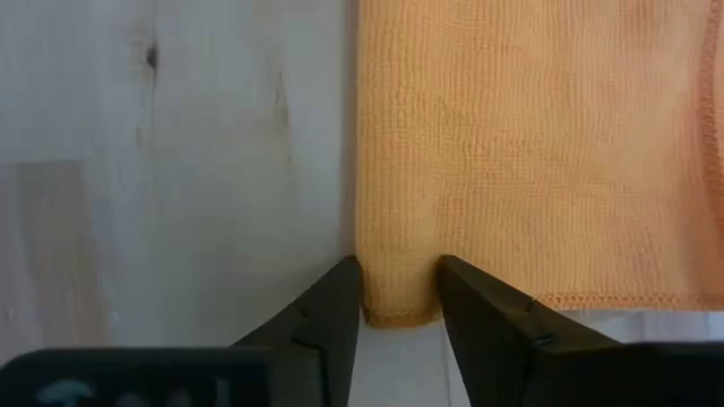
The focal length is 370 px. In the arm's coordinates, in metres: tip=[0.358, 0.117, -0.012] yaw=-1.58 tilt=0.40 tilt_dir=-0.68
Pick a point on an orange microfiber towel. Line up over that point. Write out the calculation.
Orange microfiber towel: at (541, 112)
Where the gripper would land: (397, 267)
Gap right in the picture ≈ 0.049 m
Gap up in the picture ≈ 0.047 m
Picture right, in the arm's axes = (cos(yaw), sin(yaw)) = (cos(-1.58), sin(-1.58)) = (-0.009, -1.000)
Picture up, in the arm's axes = (-sin(yaw), cos(yaw)) = (1.000, -0.009)
Move = gap right * picture right + gap up * picture up = 0.049 * (-0.009, -1.000) + 0.047 * (1.000, -0.009) = (0.047, -0.049) m
New position = tip + move = (0.358, 0.117) + (0.047, -0.049) = (0.405, 0.068) m
Length of the move = sqrt(0.047^2 + (-0.049)^2) = 0.068 m
Lined up to begin with (within 0.02 m)? 0.068 >= 0.02, so no
